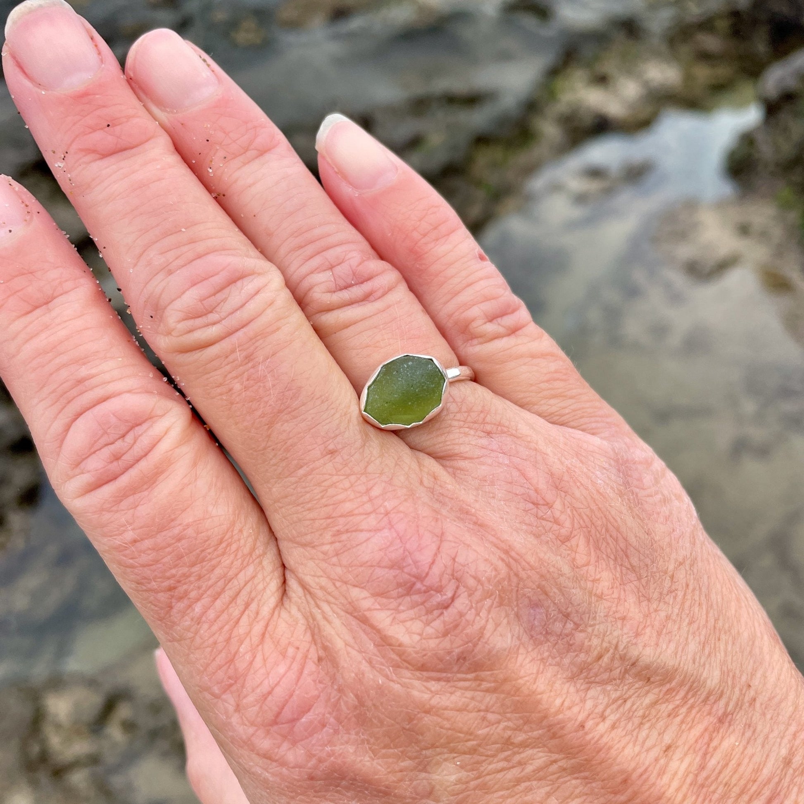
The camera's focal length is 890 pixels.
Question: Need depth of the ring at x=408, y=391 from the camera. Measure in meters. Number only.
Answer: 0.122

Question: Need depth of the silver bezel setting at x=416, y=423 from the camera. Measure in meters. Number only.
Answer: 0.124

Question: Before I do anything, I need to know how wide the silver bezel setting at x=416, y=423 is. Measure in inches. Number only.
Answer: 0.5

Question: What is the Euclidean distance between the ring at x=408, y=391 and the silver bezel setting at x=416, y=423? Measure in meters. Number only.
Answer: 0.005

